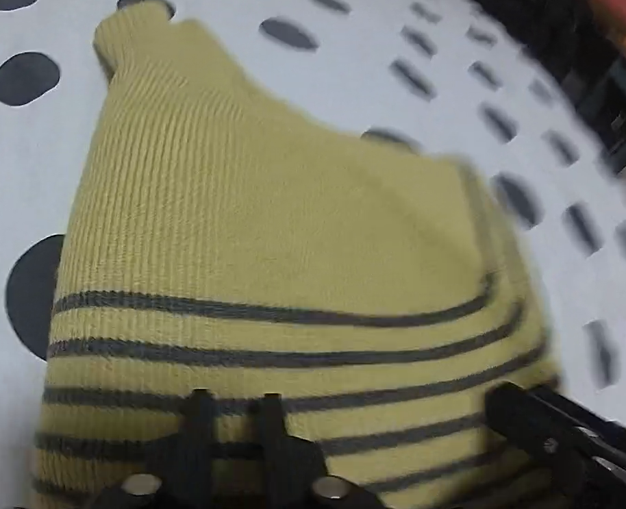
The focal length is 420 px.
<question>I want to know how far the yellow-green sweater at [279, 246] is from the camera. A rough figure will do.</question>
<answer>About 0.17 m.</answer>
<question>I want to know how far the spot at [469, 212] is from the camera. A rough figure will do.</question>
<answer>About 0.24 m.</answer>
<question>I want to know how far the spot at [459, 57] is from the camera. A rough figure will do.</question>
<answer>About 0.62 m.</answer>
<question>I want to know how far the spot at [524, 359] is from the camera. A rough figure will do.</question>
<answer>About 0.20 m.</answer>
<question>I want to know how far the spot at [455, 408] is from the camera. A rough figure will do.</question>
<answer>About 0.18 m.</answer>
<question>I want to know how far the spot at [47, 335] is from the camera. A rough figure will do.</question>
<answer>About 0.17 m.</answer>
